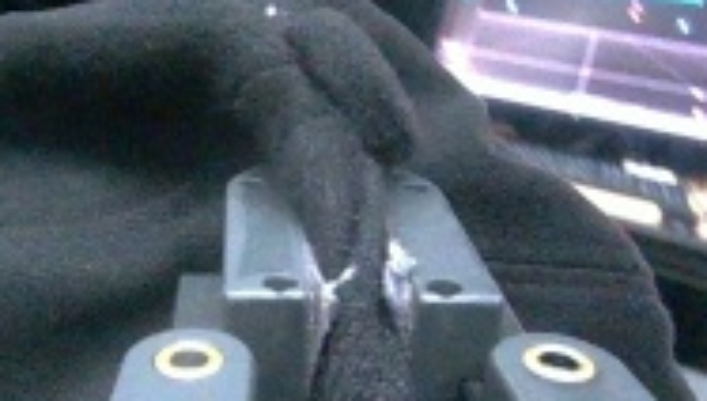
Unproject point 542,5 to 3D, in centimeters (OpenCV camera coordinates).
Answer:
(35.2, -37.1, 162.2)

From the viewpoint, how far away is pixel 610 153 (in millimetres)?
1634

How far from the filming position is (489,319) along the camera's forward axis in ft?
0.277

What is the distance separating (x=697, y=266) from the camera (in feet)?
4.158

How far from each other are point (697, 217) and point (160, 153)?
135.5 centimetres

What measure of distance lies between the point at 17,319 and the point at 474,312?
2.38 inches

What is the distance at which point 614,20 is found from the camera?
158.6 cm

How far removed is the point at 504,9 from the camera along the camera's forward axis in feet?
5.400

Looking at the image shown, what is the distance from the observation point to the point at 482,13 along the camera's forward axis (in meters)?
1.661

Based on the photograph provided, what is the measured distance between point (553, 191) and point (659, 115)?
1551 mm

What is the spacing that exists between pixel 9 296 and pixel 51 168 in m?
0.040

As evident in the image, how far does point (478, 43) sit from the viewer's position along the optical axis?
1.673 metres

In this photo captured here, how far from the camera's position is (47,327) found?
106 millimetres

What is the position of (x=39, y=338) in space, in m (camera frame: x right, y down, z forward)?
(-0.042, 0.018, 0.105)

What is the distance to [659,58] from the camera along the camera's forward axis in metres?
1.576

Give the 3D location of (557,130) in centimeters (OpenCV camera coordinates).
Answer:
(38.7, -13.6, 165.6)
